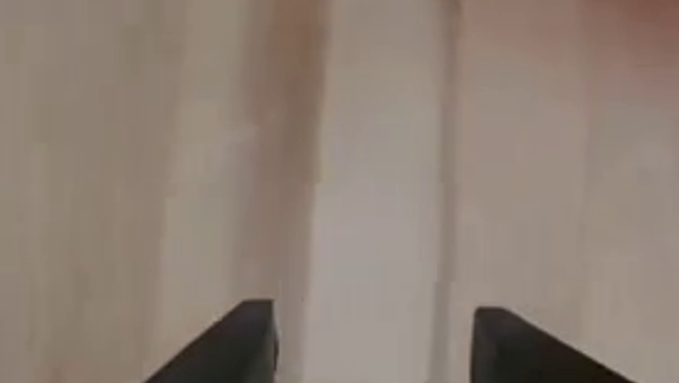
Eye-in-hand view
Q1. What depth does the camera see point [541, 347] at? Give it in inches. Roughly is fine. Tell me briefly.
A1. The camera sees point [541, 347] at a depth of 4 in.

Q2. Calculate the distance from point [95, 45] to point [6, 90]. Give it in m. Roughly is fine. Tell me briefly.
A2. The distance of point [95, 45] from point [6, 90] is about 0.03 m.

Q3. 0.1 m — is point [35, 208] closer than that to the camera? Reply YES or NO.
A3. NO

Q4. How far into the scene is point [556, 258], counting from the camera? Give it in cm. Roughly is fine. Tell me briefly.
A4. Point [556, 258] is at a depth of 27 cm.

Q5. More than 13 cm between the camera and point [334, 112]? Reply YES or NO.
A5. YES

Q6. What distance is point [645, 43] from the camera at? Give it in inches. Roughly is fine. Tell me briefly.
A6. Point [645, 43] appears at a camera distance of 12 in.

